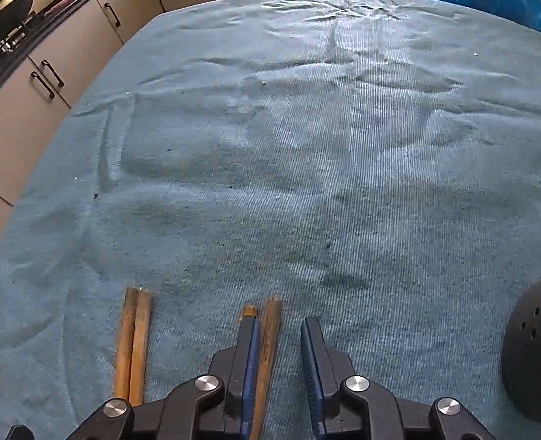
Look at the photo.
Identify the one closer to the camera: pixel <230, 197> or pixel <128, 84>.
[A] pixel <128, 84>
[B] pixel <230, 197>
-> B
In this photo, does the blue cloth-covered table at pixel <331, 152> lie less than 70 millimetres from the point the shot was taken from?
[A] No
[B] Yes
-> A
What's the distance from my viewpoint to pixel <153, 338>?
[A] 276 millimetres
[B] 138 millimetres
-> B
